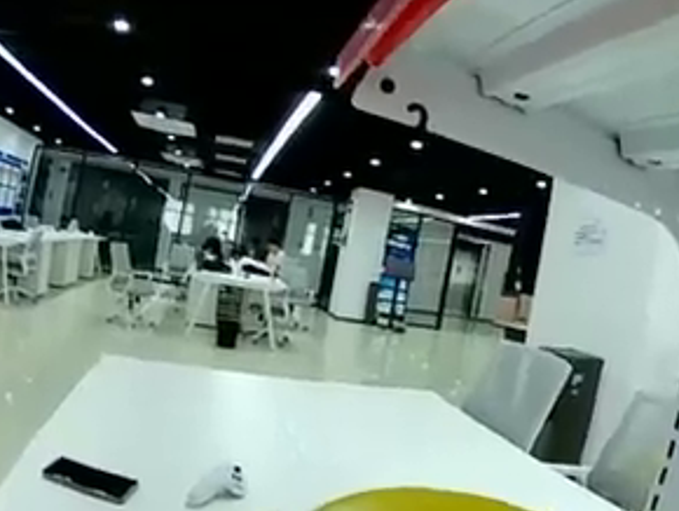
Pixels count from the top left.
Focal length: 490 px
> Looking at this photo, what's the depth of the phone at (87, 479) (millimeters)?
707 millimeters
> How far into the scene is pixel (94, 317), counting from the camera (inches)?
219.9 inches
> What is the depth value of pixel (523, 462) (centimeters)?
109.4 centimeters
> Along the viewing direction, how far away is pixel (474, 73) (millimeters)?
225 millimeters
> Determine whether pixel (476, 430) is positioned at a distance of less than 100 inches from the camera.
Yes
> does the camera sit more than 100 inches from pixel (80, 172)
Yes
